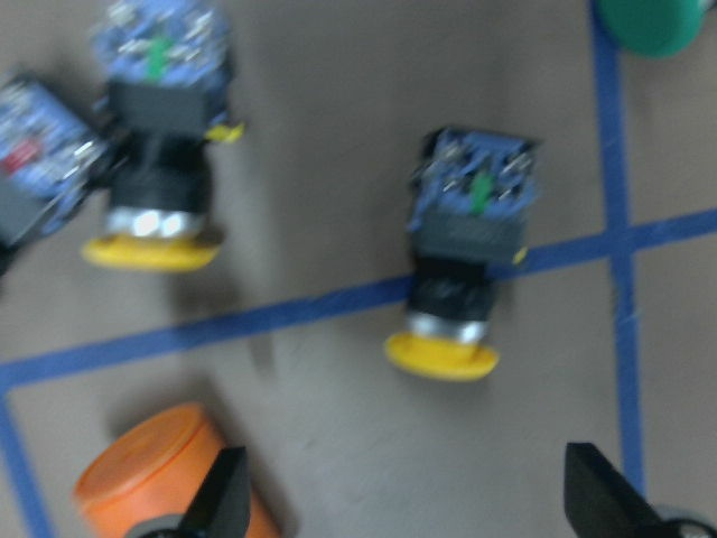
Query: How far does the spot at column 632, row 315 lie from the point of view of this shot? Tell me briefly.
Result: Roughly 8.2 inches from the viewpoint.
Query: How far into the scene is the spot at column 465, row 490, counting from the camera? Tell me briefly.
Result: Depth: 8.6 inches.
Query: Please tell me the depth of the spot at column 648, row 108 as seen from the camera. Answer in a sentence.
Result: I'd estimate 7.6 inches.
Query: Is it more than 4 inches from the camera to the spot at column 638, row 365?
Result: Yes.
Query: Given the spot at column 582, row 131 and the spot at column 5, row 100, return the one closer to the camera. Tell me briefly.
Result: Closer: the spot at column 5, row 100
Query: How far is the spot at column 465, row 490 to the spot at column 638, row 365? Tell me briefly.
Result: About 3.5 inches, straight-line.
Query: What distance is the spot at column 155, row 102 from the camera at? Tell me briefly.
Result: Roughly 6.0 inches.
